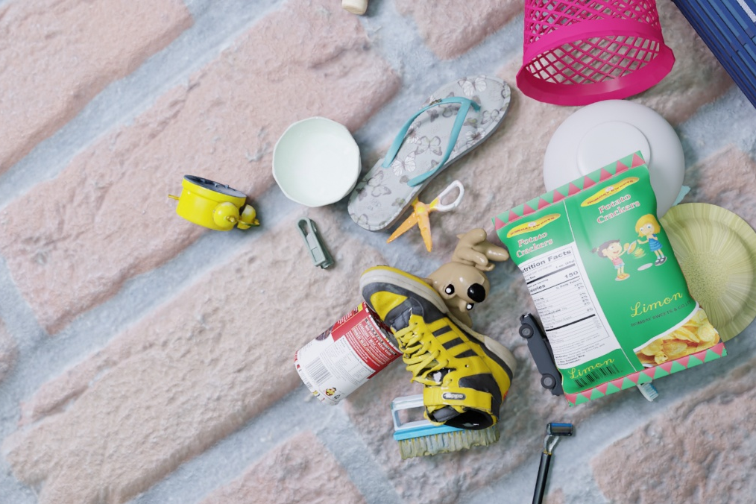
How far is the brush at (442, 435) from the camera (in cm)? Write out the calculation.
Opposite edges: (397, 441), (497, 425)
Real size across the line of sight ≈ 13.1 cm
Size in the image = √((497 − 397)² + (441 − 425)²) = 101 px
Focal length ≈ 680 px
Depth = focal length × real size / size in the image = 680 × 13.1 / 101 = 88.2 cm
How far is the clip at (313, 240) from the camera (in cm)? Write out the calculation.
Opposite edges: (302, 218), (327, 268)
Real size across the line of sight ≈ 7.6 cm
Size in the image = √((327 − 302)² + (268 − 218)²) = 56 px
Depth = focal length × real size / size in the image = 680 × 7.6 / 56 = 92.3 cm
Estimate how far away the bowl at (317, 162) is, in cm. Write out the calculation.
Opposite edges: (316, 116), (316, 207)
Real size across the line of sight ≈ 12.0 cm
Size in the image = 207 − 116 = 91 px
Depth = focal length × real size / size in the image = 680 × 12.0 / 91 = 89.7 cm
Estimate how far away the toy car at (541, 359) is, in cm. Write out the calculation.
Opposite edges: (523, 314), (559, 395)
Real size across the line of sight ≈ 11.3 cm
Size in the image = √((559 − 523)² + (395 − 314)²) = 89 px
Depth = focal length × real size / size in the image = 680 × 11.3 / 89 = 86.3 cm
